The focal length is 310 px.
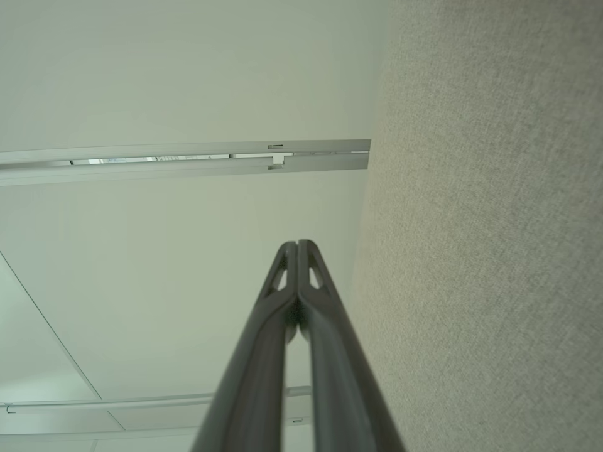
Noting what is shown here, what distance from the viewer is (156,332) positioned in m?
0.712

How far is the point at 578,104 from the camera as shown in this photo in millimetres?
133

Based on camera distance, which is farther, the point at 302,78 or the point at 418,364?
the point at 302,78

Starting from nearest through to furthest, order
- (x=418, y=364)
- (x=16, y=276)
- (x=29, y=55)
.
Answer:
(x=418, y=364)
(x=29, y=55)
(x=16, y=276)

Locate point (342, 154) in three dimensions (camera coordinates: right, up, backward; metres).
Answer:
(0.069, 0.124, -0.537)

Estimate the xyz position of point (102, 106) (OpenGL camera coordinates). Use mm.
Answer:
(-302, 182, -450)

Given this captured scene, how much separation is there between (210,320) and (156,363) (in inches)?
8.51

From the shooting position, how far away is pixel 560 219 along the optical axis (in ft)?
0.472

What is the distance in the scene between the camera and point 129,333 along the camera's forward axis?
0.705 meters

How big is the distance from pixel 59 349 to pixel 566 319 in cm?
94.3

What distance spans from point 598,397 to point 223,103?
1.624 feet

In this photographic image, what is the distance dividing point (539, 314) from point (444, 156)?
0.124m

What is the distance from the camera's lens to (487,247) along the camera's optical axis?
19.3 cm

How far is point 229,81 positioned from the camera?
0.456 m

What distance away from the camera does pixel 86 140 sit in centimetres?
47.2

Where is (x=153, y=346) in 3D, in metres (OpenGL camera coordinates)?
(-0.362, -0.294, -0.737)

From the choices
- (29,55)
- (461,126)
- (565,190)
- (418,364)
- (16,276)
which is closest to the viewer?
(565,190)

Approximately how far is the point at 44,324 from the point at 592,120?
3.028 ft

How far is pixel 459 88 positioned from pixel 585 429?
7.84 inches

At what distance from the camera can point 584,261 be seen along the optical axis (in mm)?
133

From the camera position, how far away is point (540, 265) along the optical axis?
155 mm

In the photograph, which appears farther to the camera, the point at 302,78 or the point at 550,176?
the point at 302,78

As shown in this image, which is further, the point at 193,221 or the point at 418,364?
the point at 193,221
